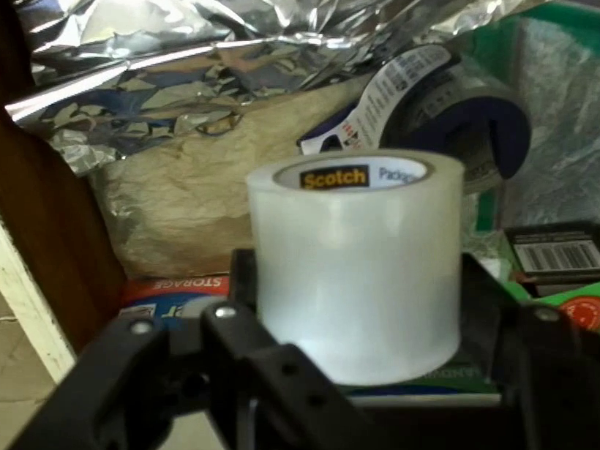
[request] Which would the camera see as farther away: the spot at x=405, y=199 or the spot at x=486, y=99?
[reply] The spot at x=486, y=99.
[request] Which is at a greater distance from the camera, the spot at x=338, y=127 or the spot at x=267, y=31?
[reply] The spot at x=338, y=127.
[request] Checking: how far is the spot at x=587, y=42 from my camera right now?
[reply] 260 mm.
